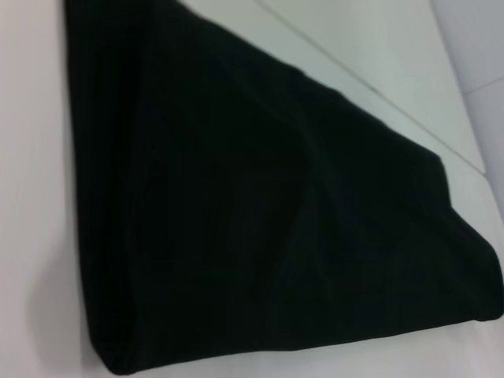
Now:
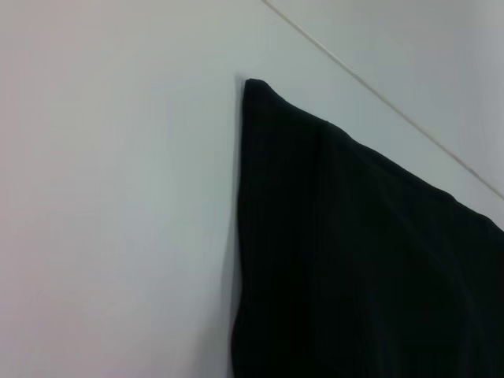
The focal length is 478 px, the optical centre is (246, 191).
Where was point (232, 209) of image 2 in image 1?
[66, 72]
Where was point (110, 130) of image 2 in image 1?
out of view
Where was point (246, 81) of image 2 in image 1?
out of view
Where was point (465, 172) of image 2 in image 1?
[318, 50]
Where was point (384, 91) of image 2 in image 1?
out of view
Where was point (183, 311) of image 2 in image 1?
[19, 167]
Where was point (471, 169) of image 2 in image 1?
[324, 48]
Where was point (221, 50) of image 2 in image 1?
out of view
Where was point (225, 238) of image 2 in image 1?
[60, 99]
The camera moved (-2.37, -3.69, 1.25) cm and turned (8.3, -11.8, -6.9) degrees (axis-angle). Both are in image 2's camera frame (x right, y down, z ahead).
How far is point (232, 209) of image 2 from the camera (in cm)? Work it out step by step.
Same point in image 1: (66, 72)
Lens distortion: small
With the camera's turn undone = (66, 72) rotated by (-8.3, 11.8, 6.9) degrees = (185, 134)
Parallax in y = 134 - 209 = -75 px
Pixels from centre = 134 - 191 = -57 px
Depth = (focal length * move down - pixels from centre * move ahead) / parallax = (478 * (-3.69) - (-57) * 1.25) / (-75) = (-1763.82 - (-71.25)) / (-75) = -1692.57 / (-75) = 22.6 cm
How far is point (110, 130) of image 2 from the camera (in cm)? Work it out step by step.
Same point in image 1: out of view, so can't triangulate
Depth by eye ~ 19.8 cm
